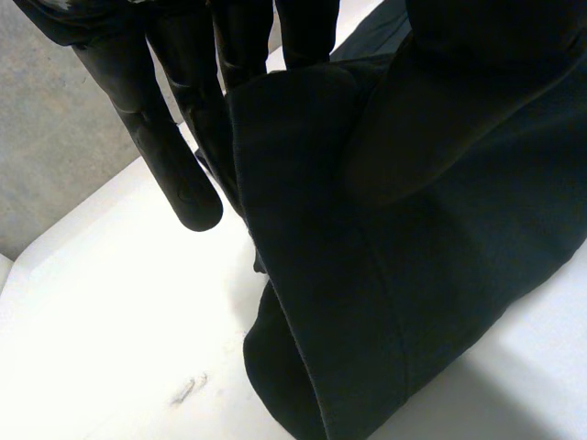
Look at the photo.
Prompt: What's the depth of the bare counter at pixel (111, 348) in this frame (centimeters)? Leave out the unit.
Response: 28.6

Prompt: What distance is there between the bare counter at pixel (111, 348) and pixel (108, 388) (centimeters)? Leave out the unit.
Response: 3.9

Prompt: What distance is pixel (61, 329) from the camera at (centimeters)? Leave out the unit.
Response: 35.4

